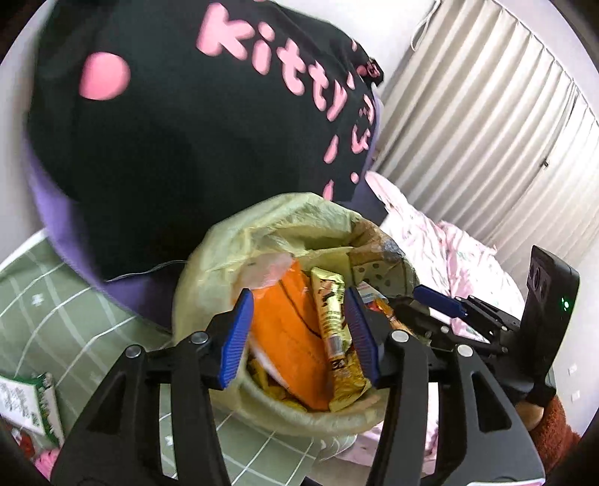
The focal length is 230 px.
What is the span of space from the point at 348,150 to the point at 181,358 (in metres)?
0.622

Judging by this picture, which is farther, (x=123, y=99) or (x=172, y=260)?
(x=172, y=260)

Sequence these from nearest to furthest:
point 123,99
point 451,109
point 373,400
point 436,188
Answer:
1. point 123,99
2. point 373,400
3. point 451,109
4. point 436,188

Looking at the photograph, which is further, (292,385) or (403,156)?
(403,156)

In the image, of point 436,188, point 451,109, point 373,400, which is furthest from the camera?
point 436,188

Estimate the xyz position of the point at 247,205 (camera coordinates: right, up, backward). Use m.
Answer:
(-0.052, 0.037, -0.239)

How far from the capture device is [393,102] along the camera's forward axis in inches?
56.95

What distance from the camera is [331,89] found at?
29.0 cm

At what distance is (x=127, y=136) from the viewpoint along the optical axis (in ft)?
0.374

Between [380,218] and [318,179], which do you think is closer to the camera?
[318,179]

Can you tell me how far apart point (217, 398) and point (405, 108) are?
1.941 meters

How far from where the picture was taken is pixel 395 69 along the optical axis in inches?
50.35

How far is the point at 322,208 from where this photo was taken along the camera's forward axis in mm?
230

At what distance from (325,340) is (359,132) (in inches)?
23.75

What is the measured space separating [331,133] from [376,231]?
0.228m

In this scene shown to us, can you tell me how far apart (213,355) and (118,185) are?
0.141 m

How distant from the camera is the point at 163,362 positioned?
0.212 feet

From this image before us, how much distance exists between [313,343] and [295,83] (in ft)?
0.917

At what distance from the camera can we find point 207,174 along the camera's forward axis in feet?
0.584

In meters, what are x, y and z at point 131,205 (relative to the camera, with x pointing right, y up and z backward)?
(-0.127, 0.027, -0.142)

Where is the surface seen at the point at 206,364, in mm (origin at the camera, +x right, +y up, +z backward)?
(-31, -42, -66)

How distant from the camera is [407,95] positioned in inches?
53.51

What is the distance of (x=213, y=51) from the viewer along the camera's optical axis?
0.134 m
